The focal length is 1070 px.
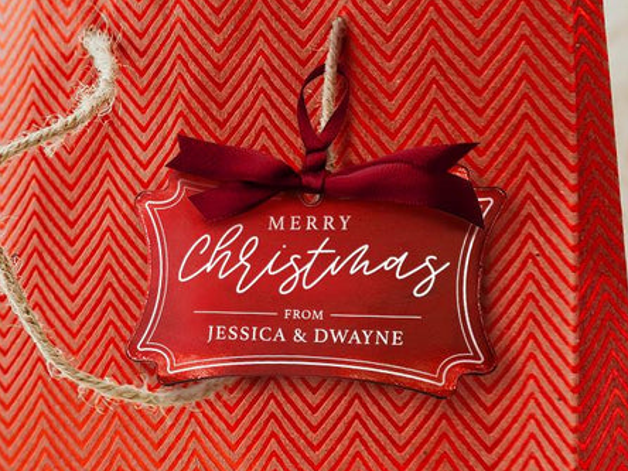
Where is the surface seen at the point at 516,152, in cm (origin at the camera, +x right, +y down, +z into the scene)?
(7, -3, 37)

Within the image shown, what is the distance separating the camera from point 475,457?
1.21ft

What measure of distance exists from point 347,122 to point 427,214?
5 centimetres

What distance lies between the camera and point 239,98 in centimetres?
39

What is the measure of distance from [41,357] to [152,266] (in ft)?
0.20

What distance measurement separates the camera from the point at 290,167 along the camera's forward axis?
1.25 ft

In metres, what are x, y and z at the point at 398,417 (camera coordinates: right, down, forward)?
(0.03, 0.06, 0.37)

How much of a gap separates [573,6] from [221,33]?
0.13 metres

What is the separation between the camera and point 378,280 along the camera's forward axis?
0.37m

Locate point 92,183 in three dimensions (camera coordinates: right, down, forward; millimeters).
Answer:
(-84, -20, 402)

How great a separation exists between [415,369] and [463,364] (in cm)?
2

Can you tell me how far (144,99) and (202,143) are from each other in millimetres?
35

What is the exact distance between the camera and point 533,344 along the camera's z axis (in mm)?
365

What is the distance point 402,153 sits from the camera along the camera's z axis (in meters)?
0.36

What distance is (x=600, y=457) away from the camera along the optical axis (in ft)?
1.22

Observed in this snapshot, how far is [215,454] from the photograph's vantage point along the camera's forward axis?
1.27ft

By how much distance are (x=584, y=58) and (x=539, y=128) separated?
34mm

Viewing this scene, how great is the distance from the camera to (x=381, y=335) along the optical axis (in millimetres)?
364
